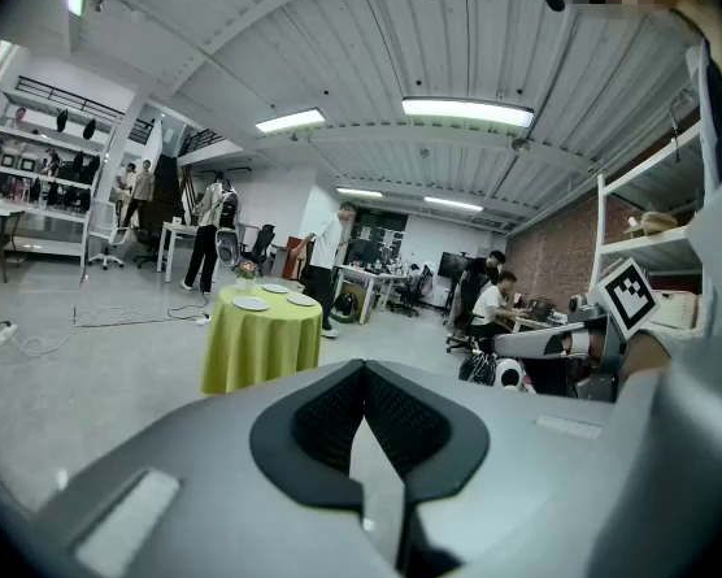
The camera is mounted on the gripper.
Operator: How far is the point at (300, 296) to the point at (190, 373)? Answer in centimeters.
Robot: Around 90.2 centimeters.
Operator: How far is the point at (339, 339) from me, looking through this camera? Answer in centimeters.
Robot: Around 219.0 centimeters.
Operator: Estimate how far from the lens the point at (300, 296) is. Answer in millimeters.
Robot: Around 1073 millimeters.
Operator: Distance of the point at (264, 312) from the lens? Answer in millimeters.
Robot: Around 725 millimeters.
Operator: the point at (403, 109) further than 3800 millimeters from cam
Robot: No.
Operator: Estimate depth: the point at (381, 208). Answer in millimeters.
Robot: Around 5090 millimeters.
